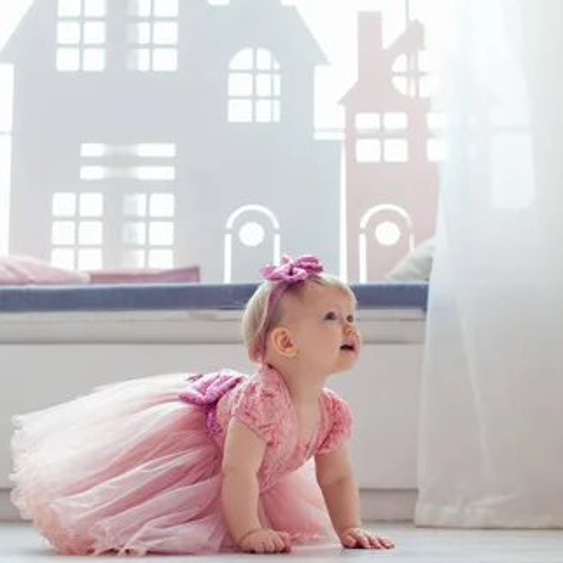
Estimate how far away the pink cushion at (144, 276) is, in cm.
293.9
